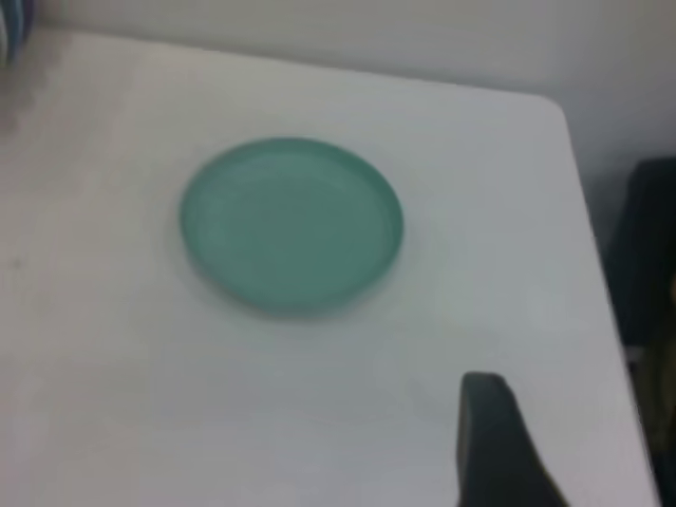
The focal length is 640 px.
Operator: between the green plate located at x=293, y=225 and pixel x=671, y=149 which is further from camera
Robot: pixel x=671, y=149
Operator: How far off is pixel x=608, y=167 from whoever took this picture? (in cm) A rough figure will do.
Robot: I'd estimate 90 cm.
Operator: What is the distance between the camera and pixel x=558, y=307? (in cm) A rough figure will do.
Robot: 58 cm or so.
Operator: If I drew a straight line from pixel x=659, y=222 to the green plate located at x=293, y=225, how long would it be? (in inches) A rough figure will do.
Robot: It comes to 24 in.
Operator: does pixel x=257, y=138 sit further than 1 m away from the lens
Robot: No.
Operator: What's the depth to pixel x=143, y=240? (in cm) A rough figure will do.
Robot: Roughly 59 cm from the viewpoint.
